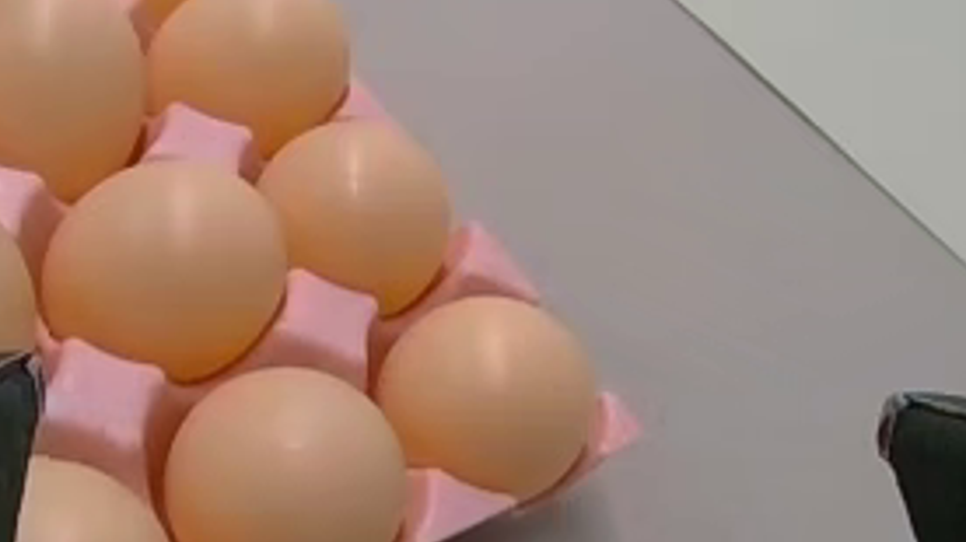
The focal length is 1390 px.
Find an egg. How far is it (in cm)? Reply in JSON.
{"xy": [288, 473], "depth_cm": 20.9}
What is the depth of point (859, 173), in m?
0.375
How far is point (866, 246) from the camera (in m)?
0.353
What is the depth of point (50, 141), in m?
0.256
